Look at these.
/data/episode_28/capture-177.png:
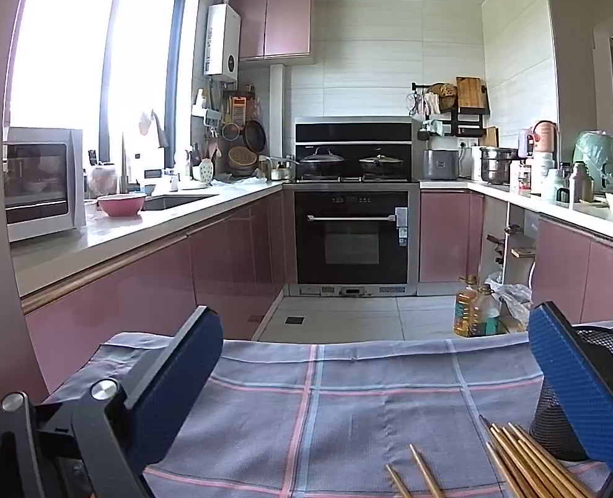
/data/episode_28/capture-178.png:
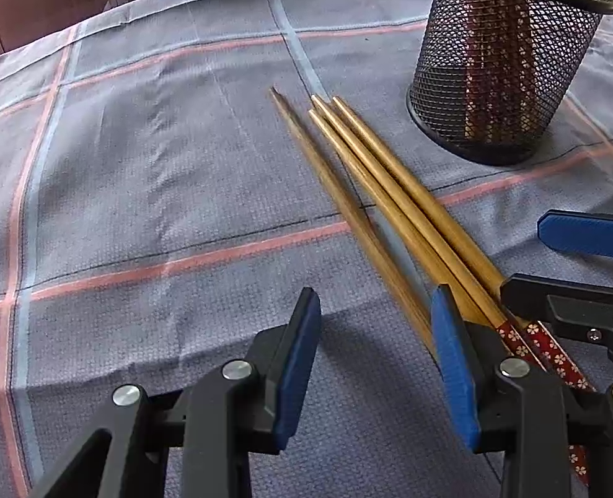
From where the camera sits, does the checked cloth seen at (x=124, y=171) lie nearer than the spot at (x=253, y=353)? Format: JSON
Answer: {"result": false}
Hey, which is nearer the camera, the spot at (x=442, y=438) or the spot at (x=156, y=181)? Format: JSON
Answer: {"result": "spot at (x=442, y=438)"}
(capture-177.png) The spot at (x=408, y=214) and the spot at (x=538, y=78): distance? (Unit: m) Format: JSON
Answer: {"result_m": 1.17}
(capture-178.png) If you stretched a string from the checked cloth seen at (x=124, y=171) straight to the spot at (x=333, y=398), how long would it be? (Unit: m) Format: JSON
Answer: {"result_m": 0.13}
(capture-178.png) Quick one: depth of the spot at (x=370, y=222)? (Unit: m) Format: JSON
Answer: {"result_m": 0.15}
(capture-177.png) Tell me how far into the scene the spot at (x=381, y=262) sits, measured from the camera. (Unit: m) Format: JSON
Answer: {"result_m": 2.51}
